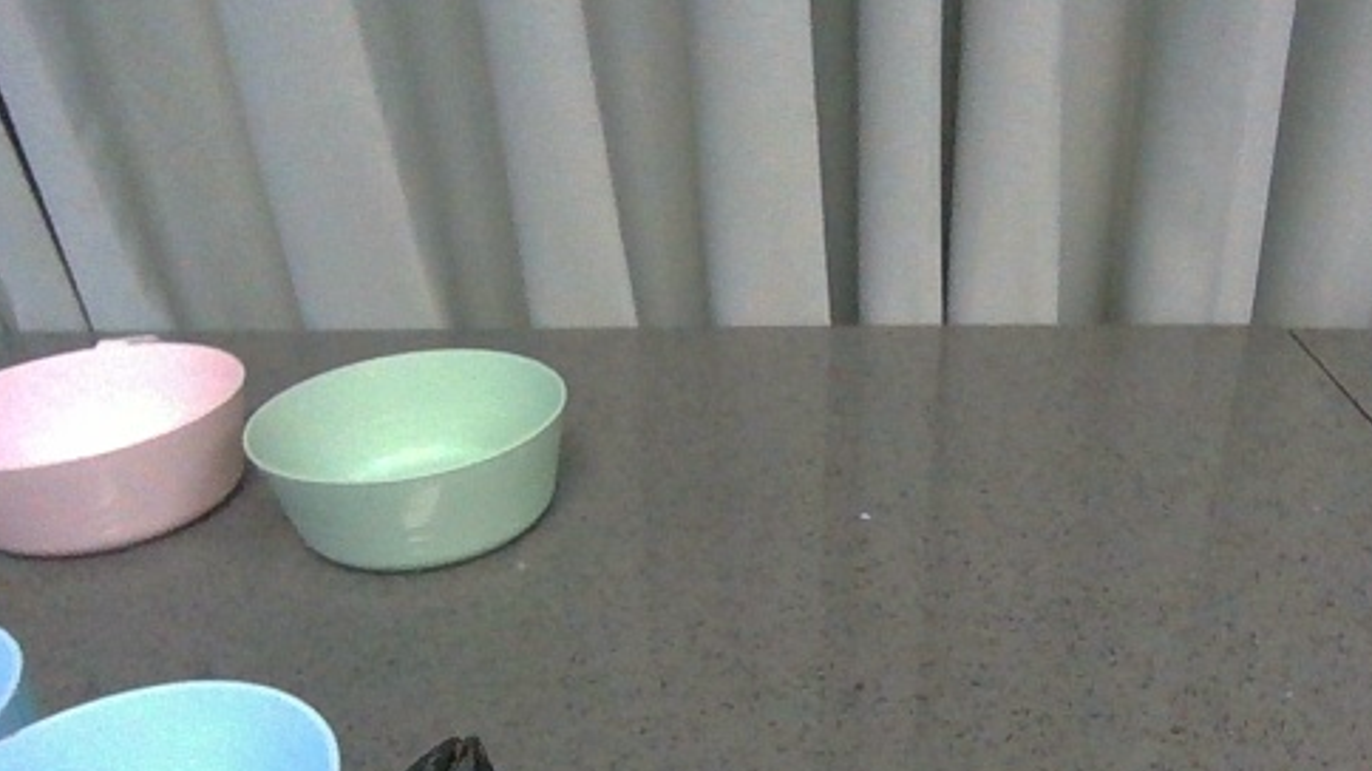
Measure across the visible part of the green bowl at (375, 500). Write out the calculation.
Physical size ≈ 10.8 cm
Edge pixels: (253, 459), (557, 459)
Size in pixels = 557 − 253 = 304 px
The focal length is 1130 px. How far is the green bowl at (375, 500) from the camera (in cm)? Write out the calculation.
Distance from the camera = focal length × physical size / size in pixels = 1130 × 10.8 / 304 = 40.1 cm
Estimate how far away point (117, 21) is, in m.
0.562
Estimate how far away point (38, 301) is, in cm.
62.6
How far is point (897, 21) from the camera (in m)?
0.548
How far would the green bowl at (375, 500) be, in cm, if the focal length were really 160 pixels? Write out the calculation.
Distance from the camera = focal length × physical size / size in pixels = 160 × 10.8 / 304 = 5.7 cm
